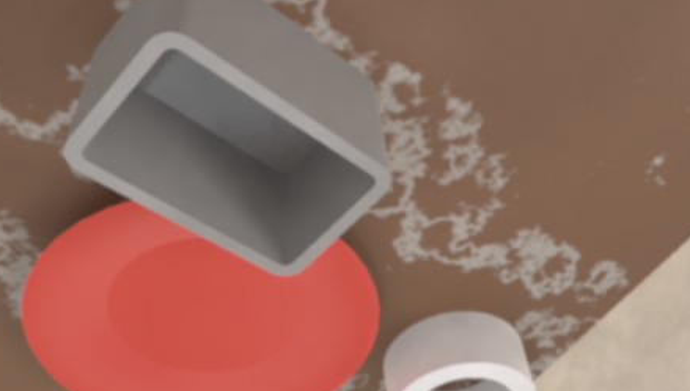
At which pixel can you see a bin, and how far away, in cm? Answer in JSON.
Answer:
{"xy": [219, 131], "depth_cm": 49.7}

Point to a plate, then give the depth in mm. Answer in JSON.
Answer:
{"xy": [192, 324], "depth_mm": 593}

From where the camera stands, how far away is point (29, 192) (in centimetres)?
52.0

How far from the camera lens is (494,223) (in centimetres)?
55.7

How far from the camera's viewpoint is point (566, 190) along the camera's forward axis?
543 mm

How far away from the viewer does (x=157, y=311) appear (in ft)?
1.91
